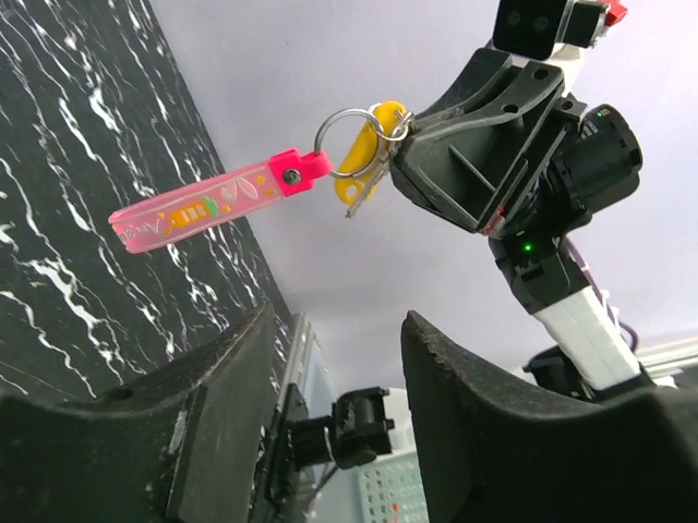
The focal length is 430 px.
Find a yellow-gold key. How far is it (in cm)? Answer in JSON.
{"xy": [372, 147], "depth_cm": 18.0}
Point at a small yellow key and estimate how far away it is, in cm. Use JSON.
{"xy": [347, 187], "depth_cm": 18.7}
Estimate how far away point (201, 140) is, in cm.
60.5
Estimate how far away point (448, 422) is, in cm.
8.7
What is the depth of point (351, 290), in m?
0.794
